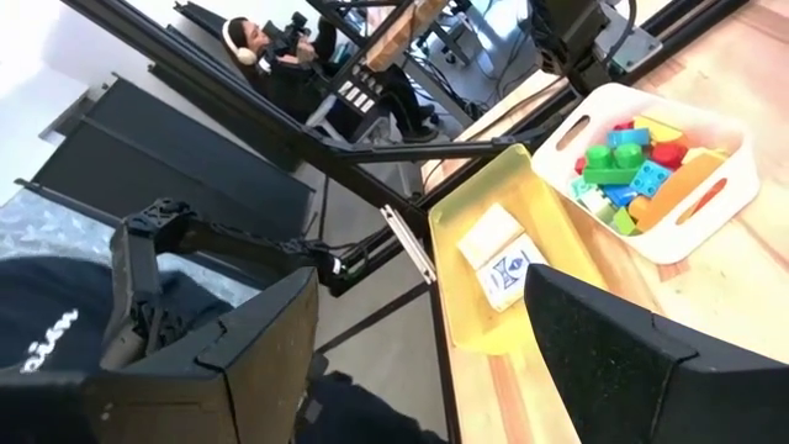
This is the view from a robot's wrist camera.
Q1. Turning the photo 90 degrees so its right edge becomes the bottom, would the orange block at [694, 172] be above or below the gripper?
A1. below

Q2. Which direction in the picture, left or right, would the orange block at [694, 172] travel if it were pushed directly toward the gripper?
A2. left

